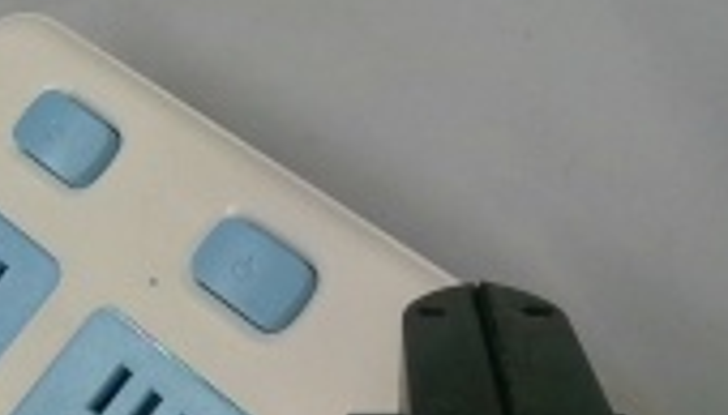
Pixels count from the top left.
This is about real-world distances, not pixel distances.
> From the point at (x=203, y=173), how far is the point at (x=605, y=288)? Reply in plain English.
The estimated distance from the point at (x=605, y=288) to the point at (x=203, y=173) is 0.066 meters.
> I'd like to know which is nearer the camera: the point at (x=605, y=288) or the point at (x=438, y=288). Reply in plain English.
Between the point at (x=605, y=288) and the point at (x=438, y=288), the one that comes first in depth is the point at (x=438, y=288).
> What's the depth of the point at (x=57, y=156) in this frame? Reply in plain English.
The point at (x=57, y=156) lies at roughly 0.148 meters from the camera.
